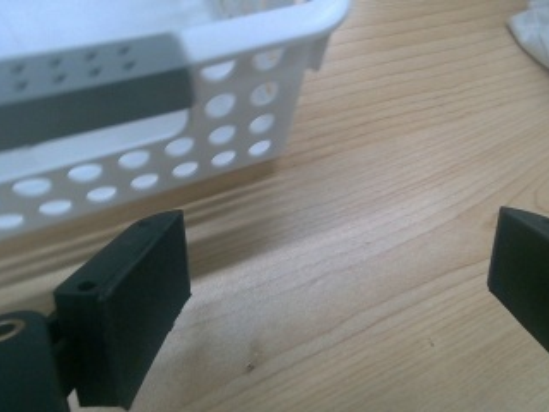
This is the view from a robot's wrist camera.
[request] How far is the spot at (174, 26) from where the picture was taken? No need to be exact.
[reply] about 8 in
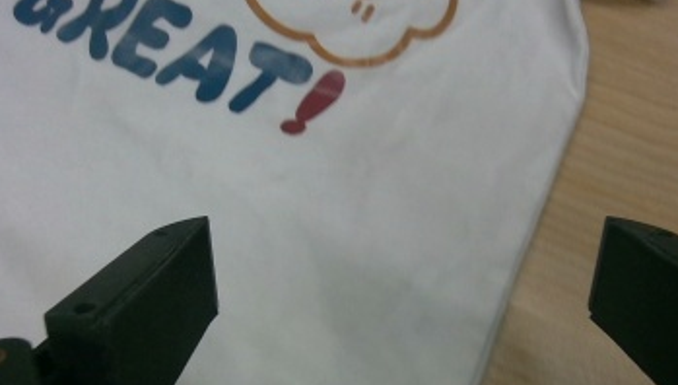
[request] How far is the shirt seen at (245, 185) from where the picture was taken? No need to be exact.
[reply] about 6 in
